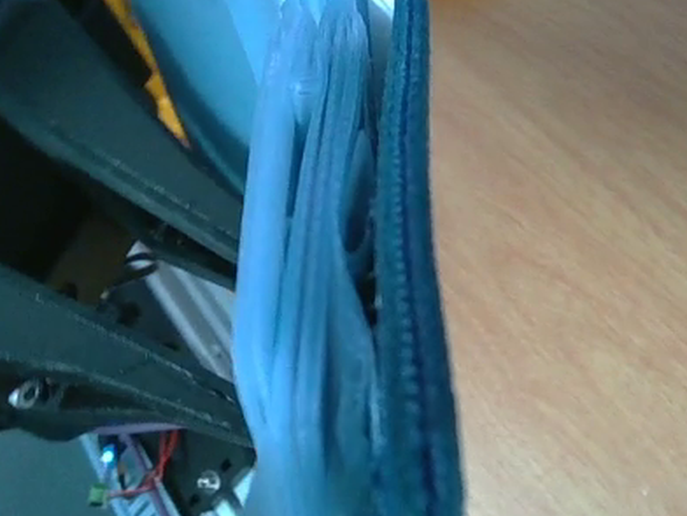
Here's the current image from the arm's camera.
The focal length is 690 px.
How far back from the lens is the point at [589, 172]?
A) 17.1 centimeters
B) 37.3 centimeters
B
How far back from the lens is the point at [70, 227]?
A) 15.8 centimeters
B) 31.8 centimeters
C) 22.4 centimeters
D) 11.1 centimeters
A
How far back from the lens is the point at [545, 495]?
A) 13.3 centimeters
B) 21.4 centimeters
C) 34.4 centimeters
C
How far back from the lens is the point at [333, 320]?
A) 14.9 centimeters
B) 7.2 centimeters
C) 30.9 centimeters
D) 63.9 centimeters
B
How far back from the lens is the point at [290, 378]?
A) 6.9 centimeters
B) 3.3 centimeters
A
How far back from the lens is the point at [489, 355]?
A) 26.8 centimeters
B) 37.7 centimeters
B
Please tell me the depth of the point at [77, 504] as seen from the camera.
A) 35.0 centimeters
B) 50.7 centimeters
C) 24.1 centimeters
B
